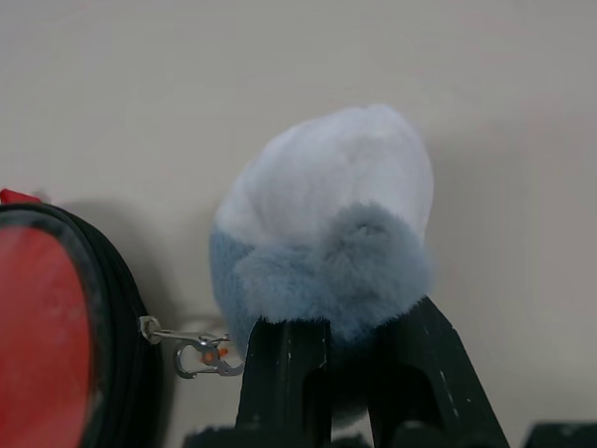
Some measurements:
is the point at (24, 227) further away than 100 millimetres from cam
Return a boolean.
True
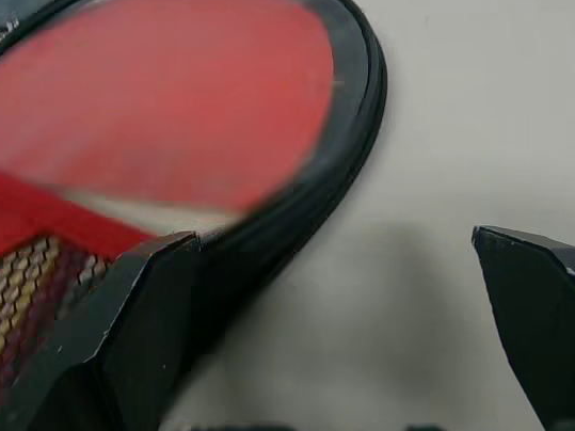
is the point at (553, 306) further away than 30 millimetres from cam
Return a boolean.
True
